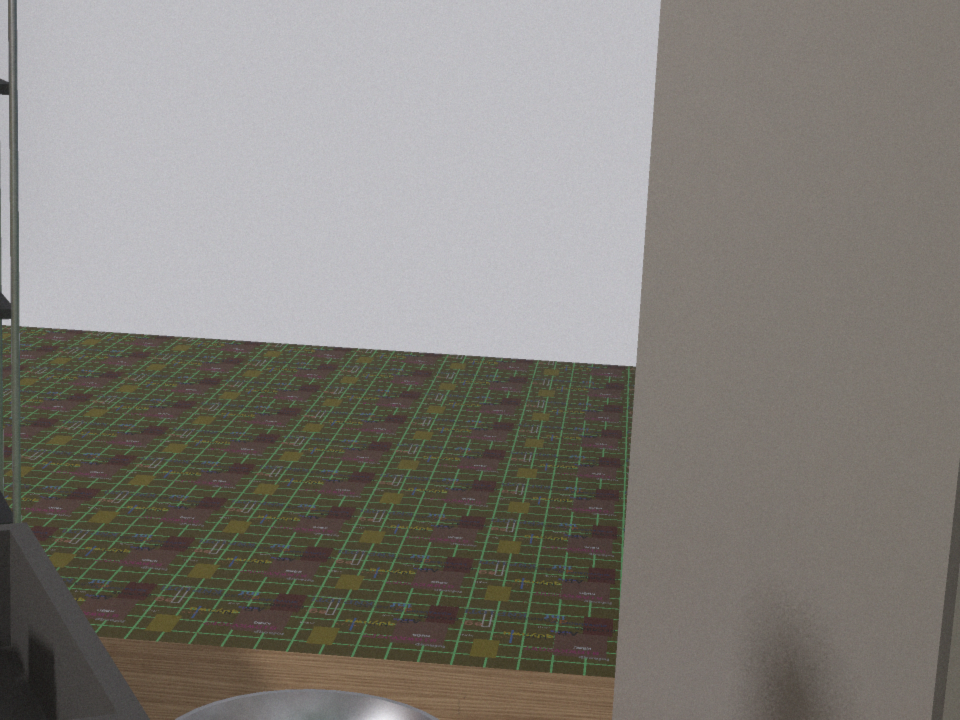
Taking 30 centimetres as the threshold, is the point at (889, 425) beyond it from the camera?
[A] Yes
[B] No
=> A
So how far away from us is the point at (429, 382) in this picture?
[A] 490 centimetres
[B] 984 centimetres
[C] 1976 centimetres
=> A
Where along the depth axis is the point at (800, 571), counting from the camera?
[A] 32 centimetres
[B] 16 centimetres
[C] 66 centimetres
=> C
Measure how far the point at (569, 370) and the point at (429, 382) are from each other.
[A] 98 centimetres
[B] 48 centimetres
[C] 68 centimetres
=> B
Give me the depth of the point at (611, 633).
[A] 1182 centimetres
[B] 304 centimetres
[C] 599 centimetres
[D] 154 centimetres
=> B
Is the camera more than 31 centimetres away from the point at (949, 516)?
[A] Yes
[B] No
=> A
